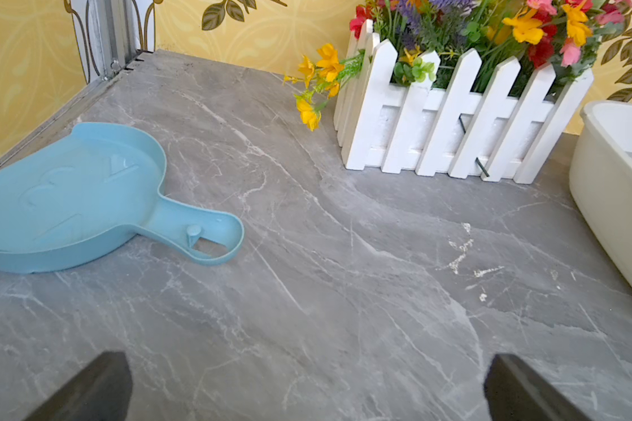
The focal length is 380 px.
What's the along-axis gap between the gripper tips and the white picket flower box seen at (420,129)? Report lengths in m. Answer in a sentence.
In the pointing direction, the distance still to close between the jaws and the white picket flower box seen at (420,129) is 0.261 metres.
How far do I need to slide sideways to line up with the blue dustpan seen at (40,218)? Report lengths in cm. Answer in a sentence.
To be in line with the blue dustpan seen at (40,218), the fingertips should slide 18.0 centimetres to the left.
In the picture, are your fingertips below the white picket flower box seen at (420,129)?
Yes.
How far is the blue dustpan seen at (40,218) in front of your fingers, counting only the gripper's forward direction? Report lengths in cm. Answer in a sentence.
Looking down the gripper's axis, the fingertips are behind the blue dustpan seen at (40,218) by 15.4 centimetres.
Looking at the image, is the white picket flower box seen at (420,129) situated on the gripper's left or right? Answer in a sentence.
Horizontally, the white picket flower box seen at (420,129) is offset from the gripper to the right.
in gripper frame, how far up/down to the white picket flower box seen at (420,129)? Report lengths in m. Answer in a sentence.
The up/down offset of the white picket flower box seen at (420,129) from the tool axis, in the gripper's own frame, is 0.046 metres down.
